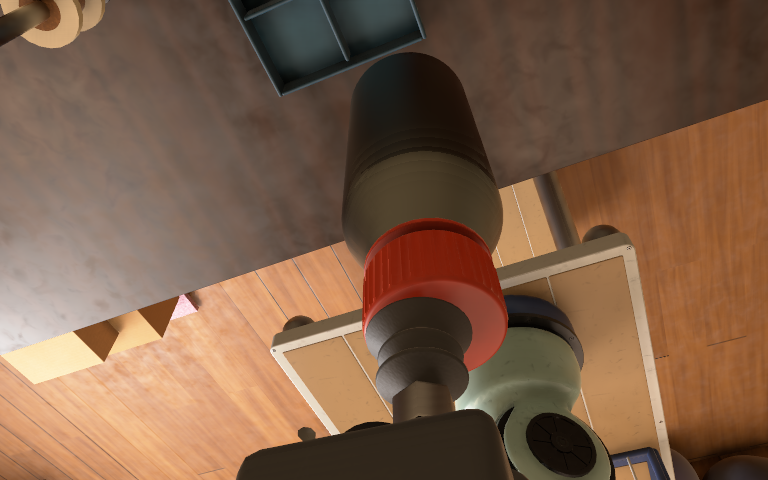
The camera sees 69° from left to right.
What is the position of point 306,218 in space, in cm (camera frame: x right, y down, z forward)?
(-9.6, -2.7, 70.0)

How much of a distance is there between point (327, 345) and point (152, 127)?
33.8 cm

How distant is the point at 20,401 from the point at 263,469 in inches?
107.71

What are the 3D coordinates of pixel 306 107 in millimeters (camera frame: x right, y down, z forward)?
(-84, -144, 615)

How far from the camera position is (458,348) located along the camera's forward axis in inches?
4.83

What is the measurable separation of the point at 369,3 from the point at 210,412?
7.044 ft

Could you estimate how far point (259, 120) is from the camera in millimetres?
623

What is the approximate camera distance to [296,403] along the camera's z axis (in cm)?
231.4

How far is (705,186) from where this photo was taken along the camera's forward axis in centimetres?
172.4

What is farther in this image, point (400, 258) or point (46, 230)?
point (46, 230)

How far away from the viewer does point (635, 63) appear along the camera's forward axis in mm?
590

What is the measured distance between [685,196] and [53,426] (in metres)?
2.588

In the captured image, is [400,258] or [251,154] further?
[251,154]

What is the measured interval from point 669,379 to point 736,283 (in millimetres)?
506

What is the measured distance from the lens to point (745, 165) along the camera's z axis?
5.521 ft

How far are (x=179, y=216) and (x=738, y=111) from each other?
156.4 cm

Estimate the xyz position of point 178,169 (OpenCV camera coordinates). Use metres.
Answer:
(-0.240, -0.082, 0.658)

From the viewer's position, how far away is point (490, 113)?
2.038ft

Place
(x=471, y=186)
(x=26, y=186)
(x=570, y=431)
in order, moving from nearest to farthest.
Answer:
(x=471, y=186) < (x=570, y=431) < (x=26, y=186)

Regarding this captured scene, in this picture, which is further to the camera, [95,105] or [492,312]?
[95,105]

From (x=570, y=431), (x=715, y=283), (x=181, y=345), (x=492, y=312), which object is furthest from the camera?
(x=181, y=345)

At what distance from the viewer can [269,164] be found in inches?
25.81

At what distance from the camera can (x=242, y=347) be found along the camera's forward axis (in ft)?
6.951
